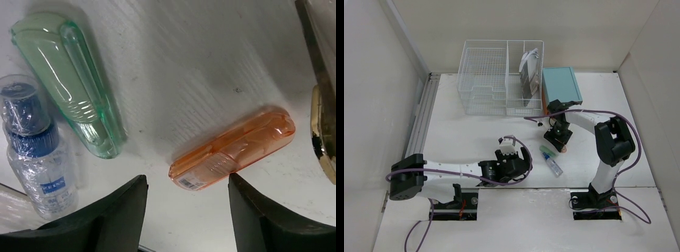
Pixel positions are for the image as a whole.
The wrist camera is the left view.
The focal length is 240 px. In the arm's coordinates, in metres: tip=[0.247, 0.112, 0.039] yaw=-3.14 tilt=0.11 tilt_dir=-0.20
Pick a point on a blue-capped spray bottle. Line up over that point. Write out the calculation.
Blue-capped spray bottle: pixel (36, 152)
Where the gripper would land: (188, 175)
Offset right in the image ≈ -0.081 m
Offset up in the image ≈ 0.027 m
Image right, in the arm's axes = (cos(yaw), sin(yaw)) = (cos(-3.14), sin(-3.14)) = (-1.000, -0.002)
Image up, in the arm's axes = (-sin(yaw), cos(yaw)) = (0.002, -1.000)
Move = offset right × image right + offset up × image up = -0.081 × (-1.000, -0.002) + 0.027 × (0.002, -1.000) = (0.081, -0.027) m
New position = tip + move = (0.247, 0.112) + (0.081, -0.027) = (0.328, 0.085) m
Length of the move = √(0.081² + (-0.027)²) = 0.085 m
Lined up before moving (within 0.02 m)? 0.085 ≥ 0.02, so no
